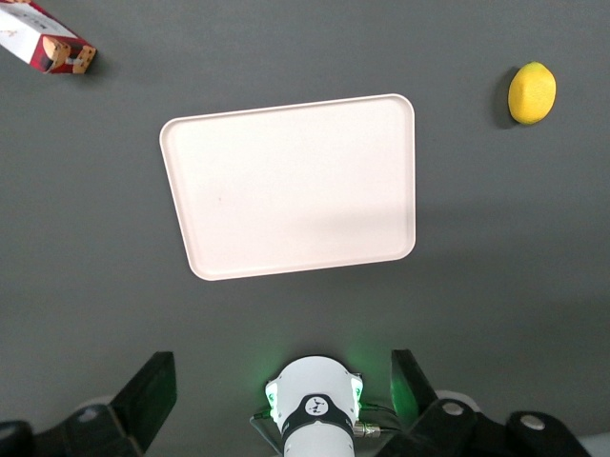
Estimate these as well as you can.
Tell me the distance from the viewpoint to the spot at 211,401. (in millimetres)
711 mm.
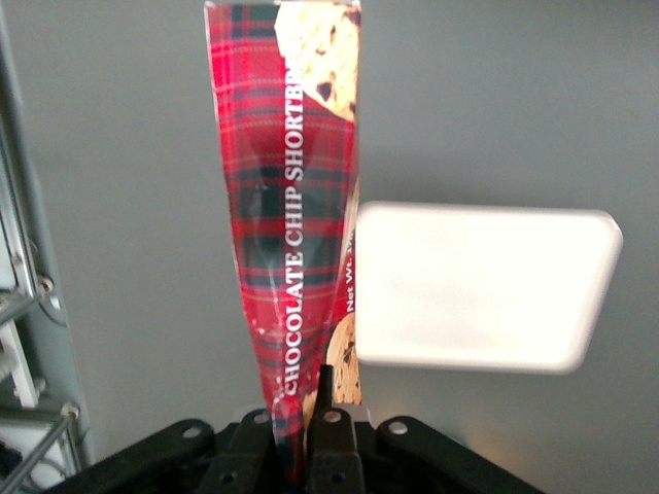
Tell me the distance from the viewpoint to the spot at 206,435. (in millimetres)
108 mm.
